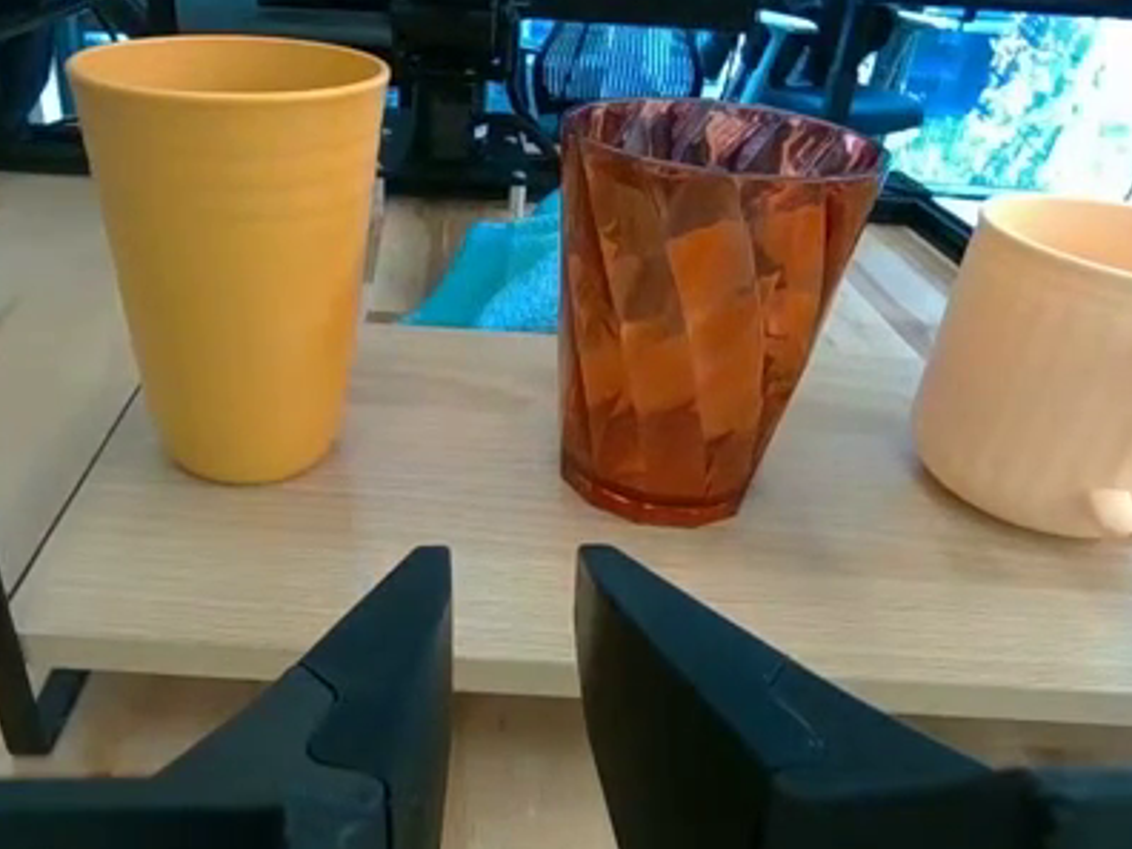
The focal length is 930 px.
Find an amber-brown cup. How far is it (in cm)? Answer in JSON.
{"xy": [721, 192], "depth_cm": 22.4}
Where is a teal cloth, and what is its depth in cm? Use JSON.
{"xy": [498, 284], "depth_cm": 49.2}
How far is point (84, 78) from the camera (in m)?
0.223
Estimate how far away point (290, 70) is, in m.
0.277
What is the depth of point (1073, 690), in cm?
23.9
